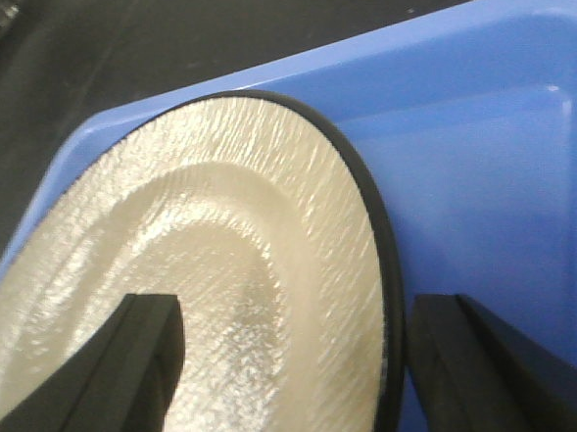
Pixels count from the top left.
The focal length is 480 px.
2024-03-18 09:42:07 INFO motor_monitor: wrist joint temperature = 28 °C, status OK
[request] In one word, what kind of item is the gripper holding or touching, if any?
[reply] dish
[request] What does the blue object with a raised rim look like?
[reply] a plastic tray or bin
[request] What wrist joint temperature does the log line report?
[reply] 28 °C
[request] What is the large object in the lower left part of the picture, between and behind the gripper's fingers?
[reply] a plate or shallow bowl
[request] Tell me which of the point near (226, 274) and the blue tray near (490, 176) is more distant from the lens. Return JSON.
[reply] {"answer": "point near (226, 274)"}
